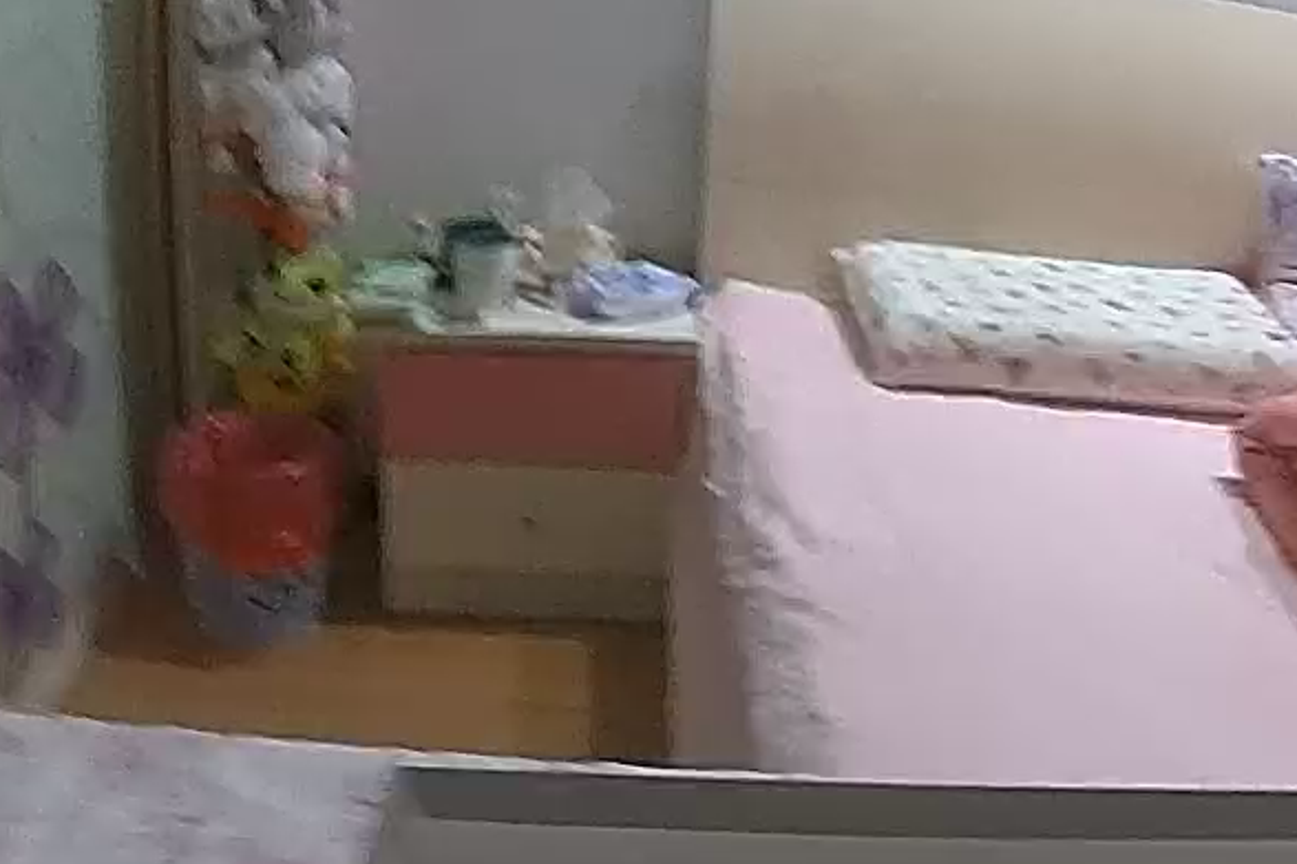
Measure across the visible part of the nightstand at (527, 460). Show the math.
True span ≈ 46.4 cm
Endpoints: (523, 616), (531, 307)
Span in the image = √((531 − 523)² + (616 − 307)²) = 309 px
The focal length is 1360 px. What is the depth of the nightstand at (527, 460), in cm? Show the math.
Depth = focal length × true span / span in the image = 1360 × 46.4 / 309 = 204.2 cm
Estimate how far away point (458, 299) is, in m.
1.951
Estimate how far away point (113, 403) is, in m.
2.028
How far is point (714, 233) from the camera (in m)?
2.058
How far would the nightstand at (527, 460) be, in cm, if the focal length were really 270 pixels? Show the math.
Depth = focal length × true span / span in the image = 270 × 46.4 / 309 = 40.5 cm
